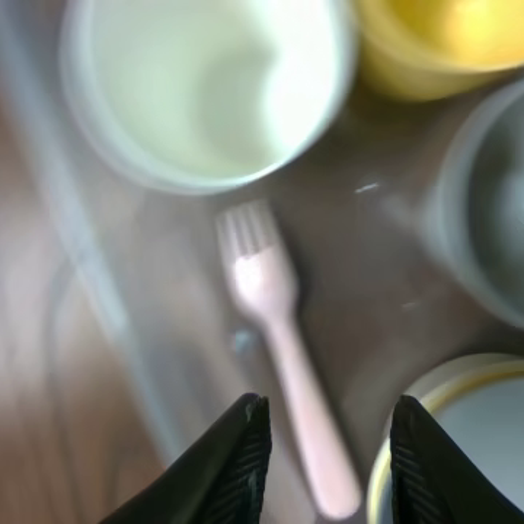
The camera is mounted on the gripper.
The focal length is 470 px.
What forward distance along the approach axis separates the fingertips from the white bowl at 207,80? Reply in plain English.
Still 7.4 cm.

The white bowl at 207,80: lateral and vertical shift needed to align the TCP? Reply in plain English.
Roughly 3.5 cm left and 6.2 cm up.

